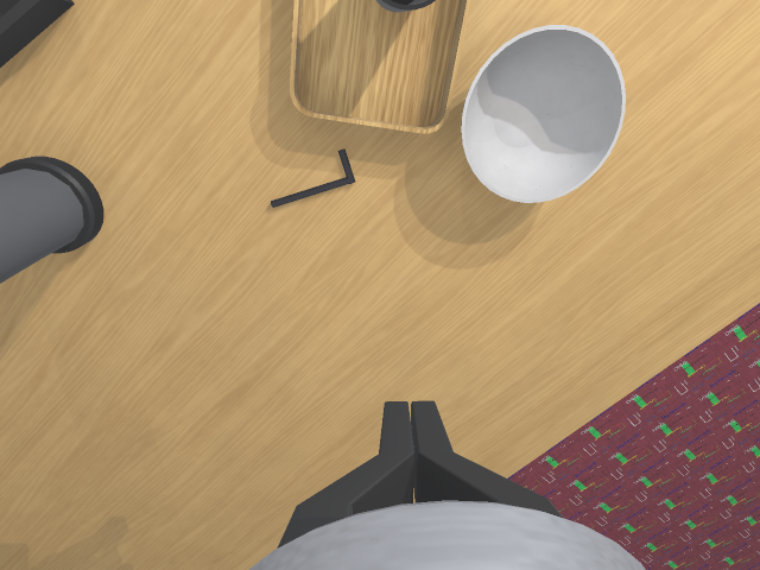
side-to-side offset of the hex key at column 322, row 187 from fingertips 5.8cm to the left, roughly.
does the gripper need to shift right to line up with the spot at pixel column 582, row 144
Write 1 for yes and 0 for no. 1
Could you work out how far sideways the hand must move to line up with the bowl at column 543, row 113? Estimate: 15.4cm to the right.
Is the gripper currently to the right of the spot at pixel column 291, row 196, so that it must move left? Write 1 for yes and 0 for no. 1
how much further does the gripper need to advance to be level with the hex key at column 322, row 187 The hex key at column 322, row 187: 32.6cm.
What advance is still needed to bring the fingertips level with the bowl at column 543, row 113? 33.6cm in the pointing direction.
